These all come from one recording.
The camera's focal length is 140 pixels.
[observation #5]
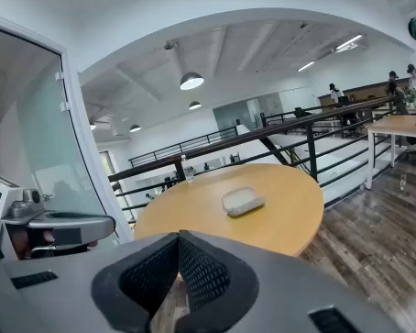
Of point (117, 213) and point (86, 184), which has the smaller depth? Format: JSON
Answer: {"answer": "point (86, 184)"}
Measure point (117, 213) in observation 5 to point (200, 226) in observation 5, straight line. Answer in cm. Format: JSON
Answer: {"answer_cm": 97.5}
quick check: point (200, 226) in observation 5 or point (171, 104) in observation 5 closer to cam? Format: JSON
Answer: {"answer": "point (200, 226) in observation 5"}
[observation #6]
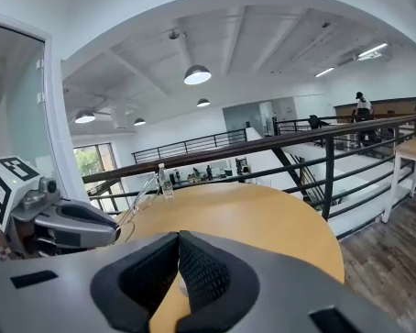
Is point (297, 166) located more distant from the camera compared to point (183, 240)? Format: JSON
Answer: {"answer": true}
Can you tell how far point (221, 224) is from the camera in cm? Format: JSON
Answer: {"answer_cm": 53.3}
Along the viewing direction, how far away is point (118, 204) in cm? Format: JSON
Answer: {"answer_cm": 492.4}
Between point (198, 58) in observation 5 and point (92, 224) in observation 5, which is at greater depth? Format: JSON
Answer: {"answer": "point (198, 58) in observation 5"}
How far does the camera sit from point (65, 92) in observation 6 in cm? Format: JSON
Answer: {"answer_cm": 217.8}
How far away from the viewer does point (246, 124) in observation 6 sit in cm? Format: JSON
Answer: {"answer_cm": 594.4}
